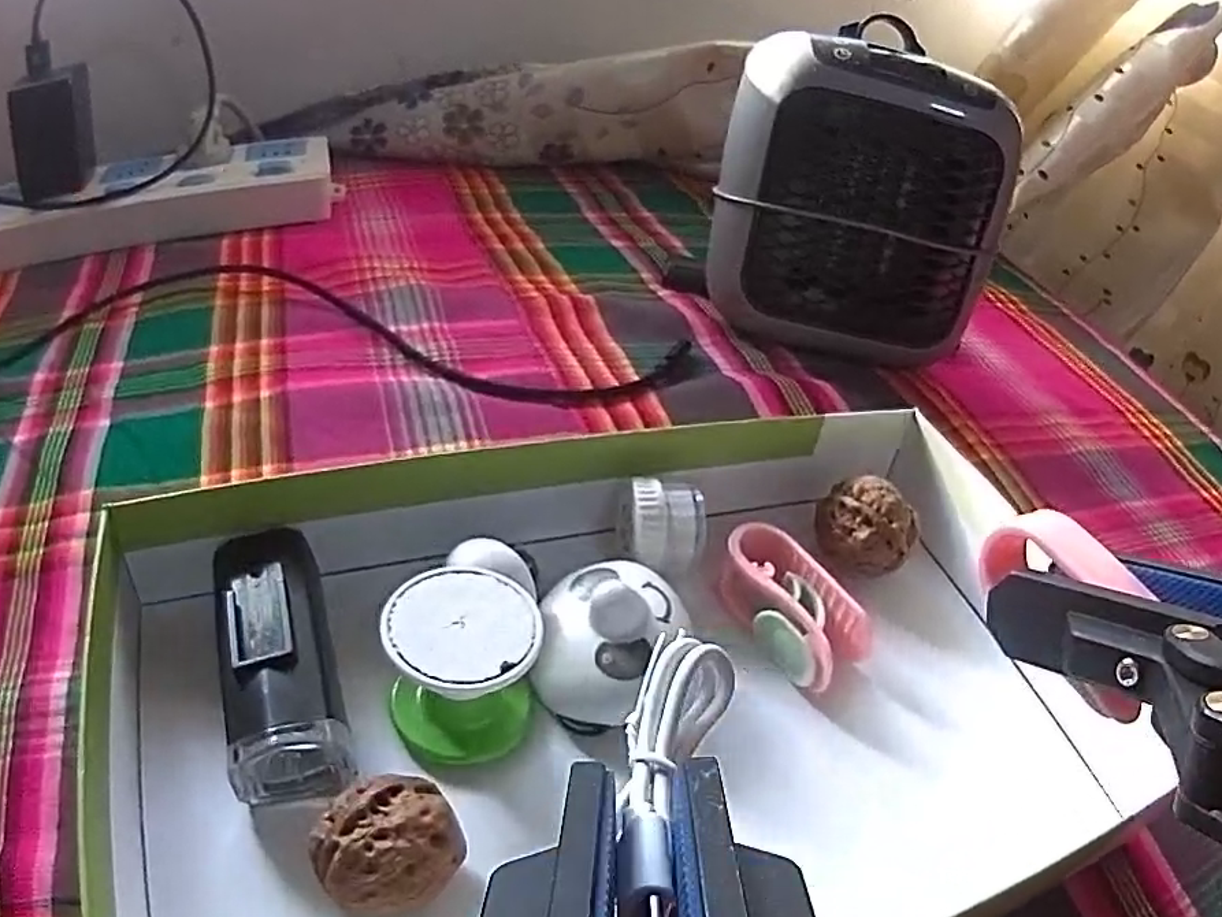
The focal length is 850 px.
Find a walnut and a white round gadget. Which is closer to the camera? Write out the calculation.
Walnut: pixel (383, 846), depth ~ 14.1 cm
White round gadget: pixel (460, 630), depth ~ 17.0 cm
Depths: 14.1 < 17.0
Closer to the camera: walnut
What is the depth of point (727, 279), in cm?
32.8
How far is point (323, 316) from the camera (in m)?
0.308
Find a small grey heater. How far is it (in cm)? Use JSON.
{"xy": [871, 166], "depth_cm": 28.8}
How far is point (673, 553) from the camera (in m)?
0.219
